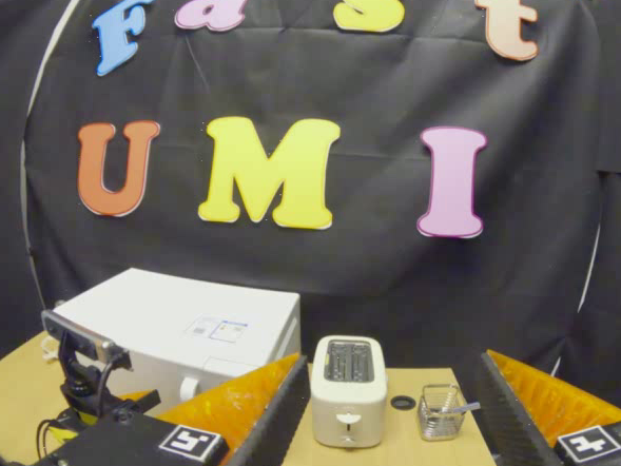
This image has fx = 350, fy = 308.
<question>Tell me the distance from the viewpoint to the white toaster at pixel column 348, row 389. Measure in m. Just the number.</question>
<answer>0.496</answer>
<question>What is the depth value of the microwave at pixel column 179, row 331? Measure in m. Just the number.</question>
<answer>0.498</answer>
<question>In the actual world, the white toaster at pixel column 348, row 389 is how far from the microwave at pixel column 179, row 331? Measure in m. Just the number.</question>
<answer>0.291</answer>
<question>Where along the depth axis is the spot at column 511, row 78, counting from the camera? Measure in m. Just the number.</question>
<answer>0.688</answer>
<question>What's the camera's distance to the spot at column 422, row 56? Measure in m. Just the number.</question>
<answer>0.738</answer>
